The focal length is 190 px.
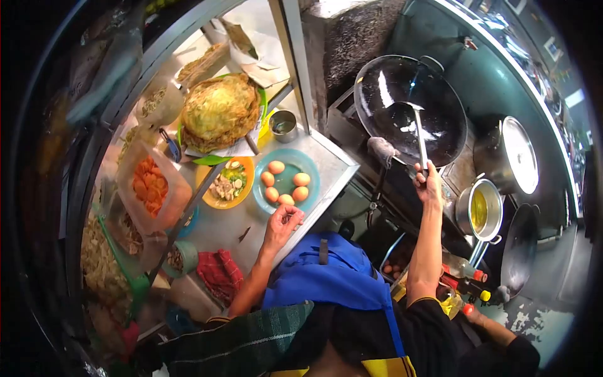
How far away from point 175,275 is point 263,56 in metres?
0.80

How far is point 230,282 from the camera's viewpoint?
0.60 meters

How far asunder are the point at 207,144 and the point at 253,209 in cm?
34.1

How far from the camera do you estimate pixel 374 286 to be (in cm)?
29.0

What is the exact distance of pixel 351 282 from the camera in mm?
317

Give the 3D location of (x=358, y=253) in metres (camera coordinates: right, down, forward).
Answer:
(0.169, 0.183, 0.566)

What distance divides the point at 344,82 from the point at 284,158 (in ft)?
1.28

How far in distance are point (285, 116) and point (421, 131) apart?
0.47 meters

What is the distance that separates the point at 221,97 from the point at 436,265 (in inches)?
22.34

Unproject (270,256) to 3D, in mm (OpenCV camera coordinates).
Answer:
(-81, 148, 440)

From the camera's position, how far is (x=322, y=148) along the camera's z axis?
0.65m

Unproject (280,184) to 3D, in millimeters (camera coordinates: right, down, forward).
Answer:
(-77, -33, 632)

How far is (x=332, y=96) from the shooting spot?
2.224 ft

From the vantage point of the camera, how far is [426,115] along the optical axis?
628mm

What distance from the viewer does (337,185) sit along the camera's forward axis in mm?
625

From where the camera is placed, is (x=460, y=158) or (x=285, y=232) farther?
(x=460, y=158)

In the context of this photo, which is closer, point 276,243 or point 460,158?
point 276,243

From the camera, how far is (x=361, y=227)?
4.209ft

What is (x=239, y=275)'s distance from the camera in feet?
2.00

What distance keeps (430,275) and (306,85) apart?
19.72 inches

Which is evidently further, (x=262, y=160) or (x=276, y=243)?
(x=262, y=160)
